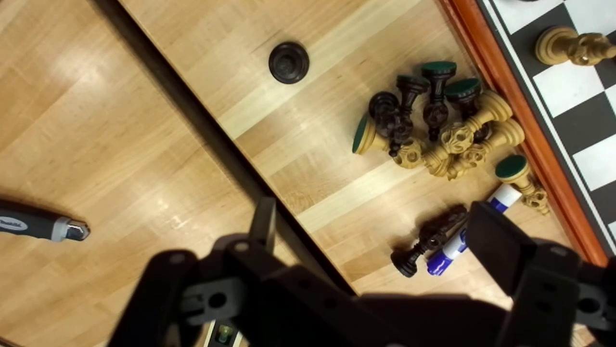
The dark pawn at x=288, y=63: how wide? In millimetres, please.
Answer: I'd put it at 37 mm.
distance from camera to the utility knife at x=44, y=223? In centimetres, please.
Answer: That's 40.2 cm.
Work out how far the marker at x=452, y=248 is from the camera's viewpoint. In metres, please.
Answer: 0.354 m, roughly.
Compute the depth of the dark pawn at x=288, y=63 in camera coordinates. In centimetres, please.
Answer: About 31.2 cm from the camera.
